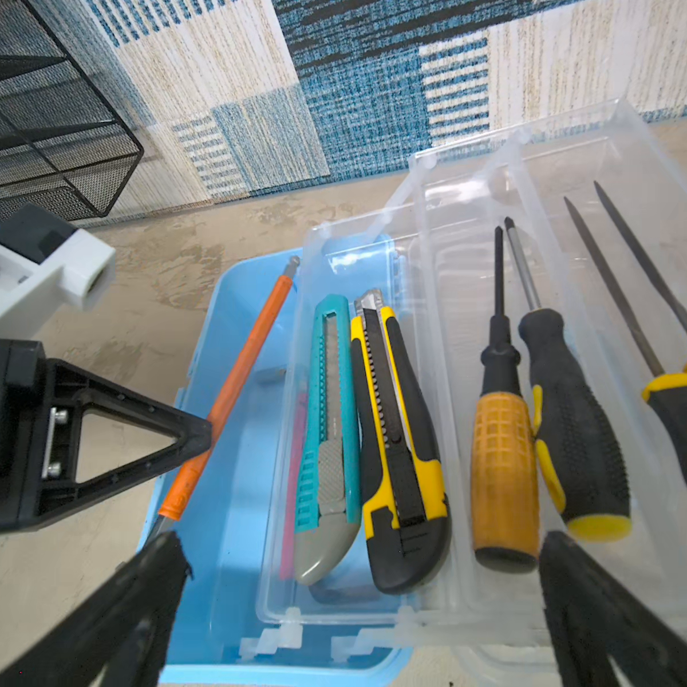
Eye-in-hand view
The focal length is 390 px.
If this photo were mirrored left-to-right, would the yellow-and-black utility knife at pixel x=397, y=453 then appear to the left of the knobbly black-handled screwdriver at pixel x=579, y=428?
no
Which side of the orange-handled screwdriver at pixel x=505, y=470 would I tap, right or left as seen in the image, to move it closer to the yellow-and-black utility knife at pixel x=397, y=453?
right
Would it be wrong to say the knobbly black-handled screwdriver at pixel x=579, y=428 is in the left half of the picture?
yes
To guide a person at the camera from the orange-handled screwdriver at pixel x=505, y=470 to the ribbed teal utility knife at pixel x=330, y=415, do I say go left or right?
left
